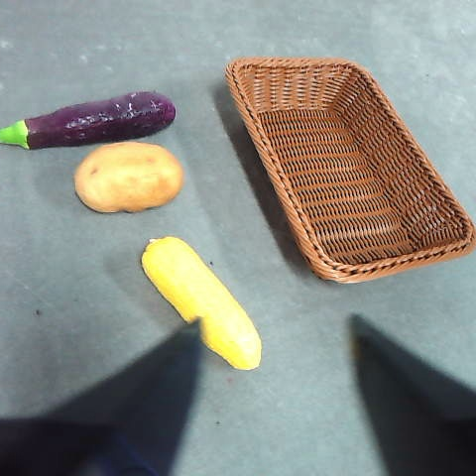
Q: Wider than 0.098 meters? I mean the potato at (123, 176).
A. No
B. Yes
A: A. No
